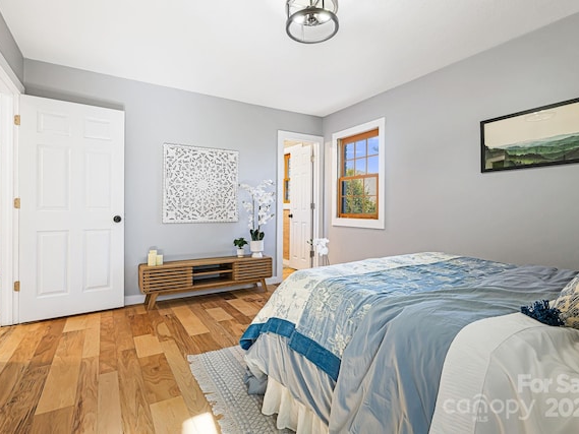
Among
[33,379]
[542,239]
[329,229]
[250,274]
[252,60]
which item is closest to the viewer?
[33,379]

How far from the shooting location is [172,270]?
3375 mm

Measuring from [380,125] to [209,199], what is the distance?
2.28 m

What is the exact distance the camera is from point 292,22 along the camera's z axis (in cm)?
214

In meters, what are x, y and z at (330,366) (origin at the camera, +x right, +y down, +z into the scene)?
(0.16, 0.59, 1.22)

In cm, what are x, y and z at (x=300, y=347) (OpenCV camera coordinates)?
(5, 57, 138)

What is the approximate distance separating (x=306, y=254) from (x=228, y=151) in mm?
2120

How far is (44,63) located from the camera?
3.13 m

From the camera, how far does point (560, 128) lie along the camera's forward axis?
2283 mm

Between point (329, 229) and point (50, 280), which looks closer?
point (50, 280)

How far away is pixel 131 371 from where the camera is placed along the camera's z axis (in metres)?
2.04

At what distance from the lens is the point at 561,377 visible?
2.35 ft

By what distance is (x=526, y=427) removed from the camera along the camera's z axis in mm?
700

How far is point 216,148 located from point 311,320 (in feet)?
10.0

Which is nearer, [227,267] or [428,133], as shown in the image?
[428,133]

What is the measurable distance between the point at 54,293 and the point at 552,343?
12.2 feet

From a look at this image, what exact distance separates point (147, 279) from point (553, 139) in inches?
149

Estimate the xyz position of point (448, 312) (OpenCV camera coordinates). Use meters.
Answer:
(0.54, 0.32, 1.05)

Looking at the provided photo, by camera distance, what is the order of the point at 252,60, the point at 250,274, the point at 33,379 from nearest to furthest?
the point at 33,379, the point at 252,60, the point at 250,274

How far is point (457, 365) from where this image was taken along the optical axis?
85cm

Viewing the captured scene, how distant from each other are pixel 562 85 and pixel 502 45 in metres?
0.63

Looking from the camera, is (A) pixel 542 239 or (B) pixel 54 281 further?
(B) pixel 54 281

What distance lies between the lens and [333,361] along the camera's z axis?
48.0 inches
